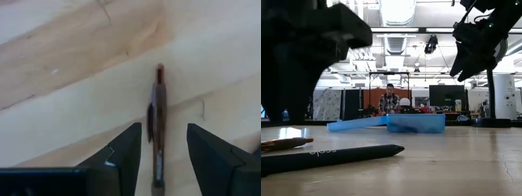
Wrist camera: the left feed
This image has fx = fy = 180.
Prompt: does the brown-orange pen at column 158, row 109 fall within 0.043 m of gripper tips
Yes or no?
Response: Yes.

